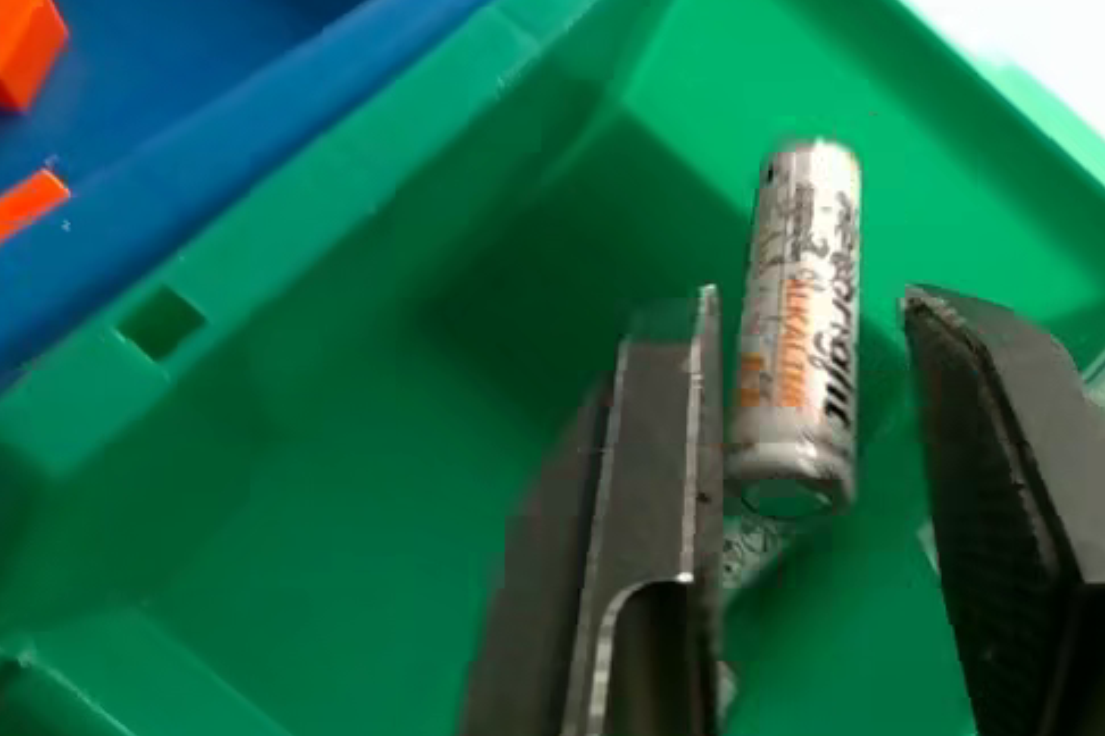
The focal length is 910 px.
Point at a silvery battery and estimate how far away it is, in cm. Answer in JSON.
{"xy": [794, 419], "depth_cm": 9.6}
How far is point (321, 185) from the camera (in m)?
0.109
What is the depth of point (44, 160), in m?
0.160
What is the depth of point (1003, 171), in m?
0.169
